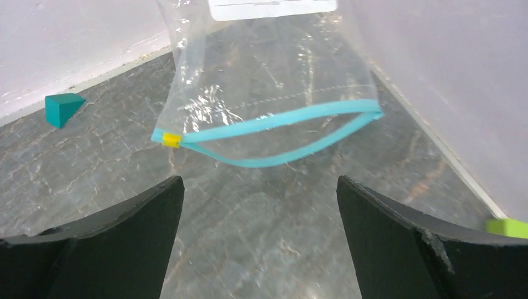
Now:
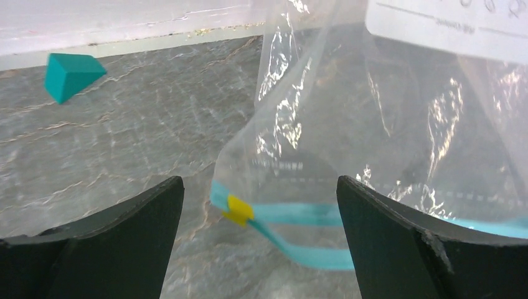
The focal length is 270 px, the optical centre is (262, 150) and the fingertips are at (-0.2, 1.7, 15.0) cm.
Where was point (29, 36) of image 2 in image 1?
[28, 93]
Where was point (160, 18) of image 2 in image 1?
[112, 56]
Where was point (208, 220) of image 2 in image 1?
[175, 168]
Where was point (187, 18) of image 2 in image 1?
[131, 50]
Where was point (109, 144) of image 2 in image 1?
[99, 142]
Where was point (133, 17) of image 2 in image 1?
[94, 59]
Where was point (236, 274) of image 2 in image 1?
[200, 194]
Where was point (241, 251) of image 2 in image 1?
[200, 180]
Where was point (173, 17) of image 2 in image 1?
[121, 52]
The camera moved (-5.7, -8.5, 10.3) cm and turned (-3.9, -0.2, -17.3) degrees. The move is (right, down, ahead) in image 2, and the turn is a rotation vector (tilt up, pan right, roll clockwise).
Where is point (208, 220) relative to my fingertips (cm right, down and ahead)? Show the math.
In image 1: (175, 168)
Lens distortion: small
Corrected for the turn = (175, 168) rotated by (3.9, 0.2, 17.3) degrees = (177, 123)
Disparity in y = 123 - 220 = -97 px
Pixels from centre = 123 - 150 = -27 px
Depth = (focal length * move down - pixels from centre * move ahead) / disparity = (270 * (-8.5) - (-27) * 10.3) / (-97) = (-2295 - (-278.1)) / (-97) = -2016.9 / (-97) = 20.8 cm
Right of the camera = (x - centre x) * depth / focal length = (208 - 262) * 20.8 / 270 = -4.2 cm
Down from the camera = (y - centre y) * depth / focal length = (220 - 150) * 20.8 / 270 = 5.4 cm
Offset = (right, down, depth) - fingertips = (-4.2, 5.4, 20.8) - (-0.2, 1.7, 15.0) = (-4.0, 3.7, 5.8) cm
Between the fingers? no
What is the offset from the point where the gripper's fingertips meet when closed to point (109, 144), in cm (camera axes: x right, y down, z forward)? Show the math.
In image 1: (99, 142)
Lens distortion: small
Corrected for the turn = (99, 142) rotated by (3.9, 0.2, 17.3) degrees = (111, 75)
Disparity in y = 75 - 144 = -69 px
Pixels from centre = 75 - 150 = -75 px
Depth = (focal length * move down - pixels from centre * move ahead) / disparity = (270 * (-8.5) - (-75) * 10.3) / (-69) = (-2295 - (-772.5)) / (-69) = -1522.5 / (-69) = 22.1 cm
Right of the camera = (x - centre x) * depth / focal length = (109 - 262) * 22.1 / 270 = -12.5 cm
Down from the camera = (y - centre y) * depth / focal length = (144 - 150) * 22.1 / 270 = -0.5 cm
Offset = (right, down, depth) - fingertips = (-12.5, -0.5, 22.1) - (-0.2, 1.7, 15.0) = (-12.3, -2.2, 7.1) cm
Between the fingers? no
